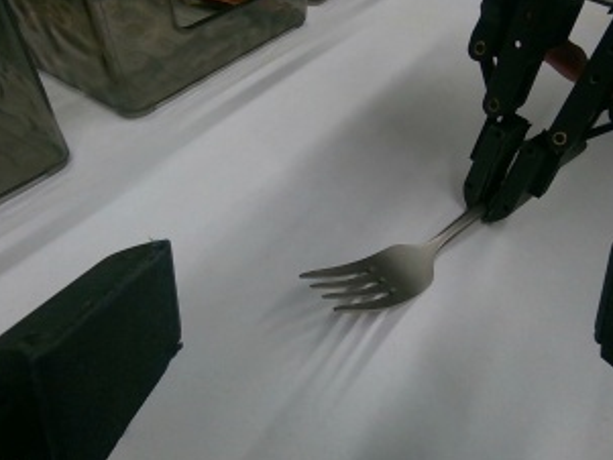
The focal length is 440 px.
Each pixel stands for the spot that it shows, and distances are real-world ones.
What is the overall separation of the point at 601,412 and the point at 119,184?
0.204 meters

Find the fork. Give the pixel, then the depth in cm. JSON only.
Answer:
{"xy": [379, 273], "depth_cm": 16.8}

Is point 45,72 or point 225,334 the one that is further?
point 45,72

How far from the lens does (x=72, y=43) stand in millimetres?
208

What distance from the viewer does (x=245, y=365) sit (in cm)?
14.6

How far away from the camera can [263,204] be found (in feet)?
0.633

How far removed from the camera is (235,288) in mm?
165

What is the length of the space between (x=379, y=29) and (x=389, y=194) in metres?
0.164

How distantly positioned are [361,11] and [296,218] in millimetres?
211

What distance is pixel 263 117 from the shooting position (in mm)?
233

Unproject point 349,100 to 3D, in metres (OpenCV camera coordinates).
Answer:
(0.024, -0.073, 0.247)

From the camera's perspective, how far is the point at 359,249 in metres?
0.179

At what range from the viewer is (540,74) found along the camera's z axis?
281 millimetres

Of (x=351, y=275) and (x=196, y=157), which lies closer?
(x=351, y=275)

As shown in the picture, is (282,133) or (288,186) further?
(282,133)

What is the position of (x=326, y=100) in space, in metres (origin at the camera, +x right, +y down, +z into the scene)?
(0.012, -0.072, 0.246)

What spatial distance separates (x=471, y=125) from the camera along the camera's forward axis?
0.239m

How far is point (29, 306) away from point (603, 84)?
0.674 ft
